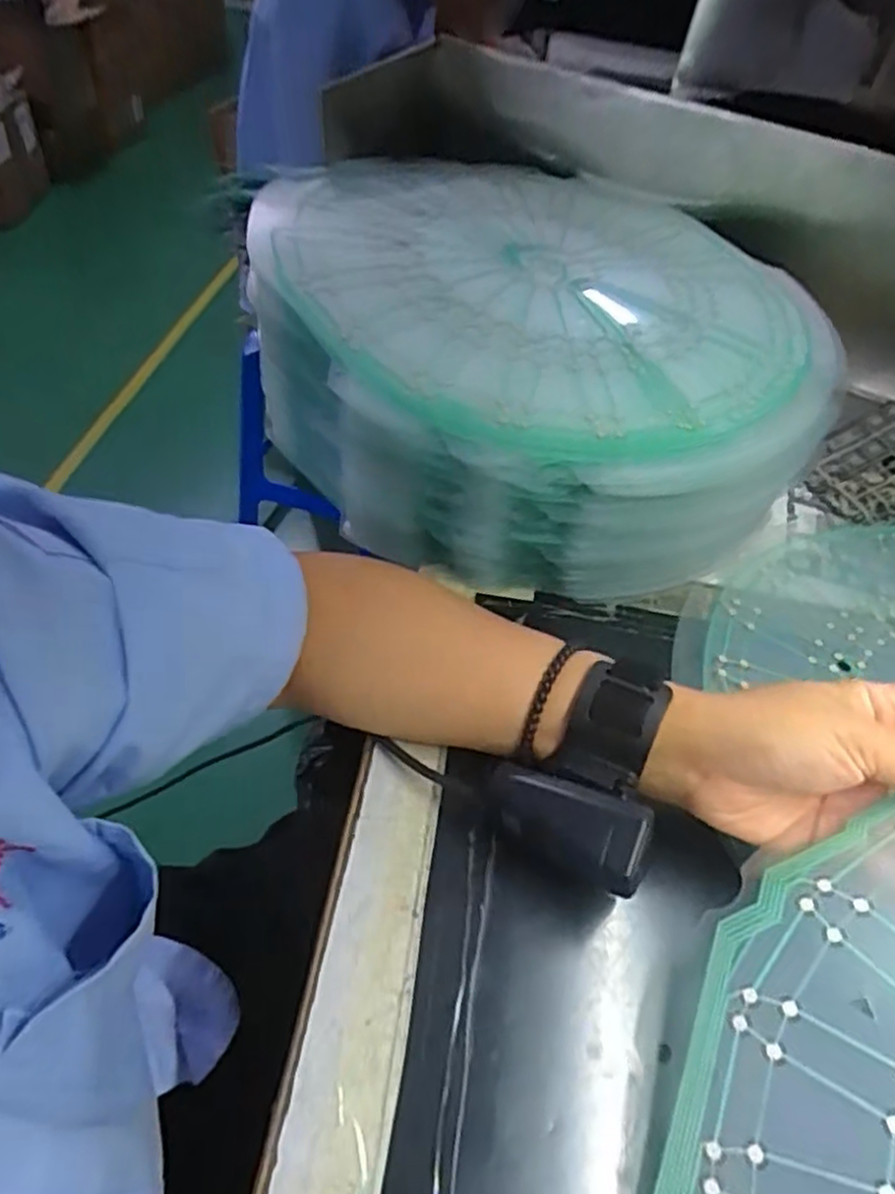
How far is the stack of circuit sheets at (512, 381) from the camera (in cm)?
50.2
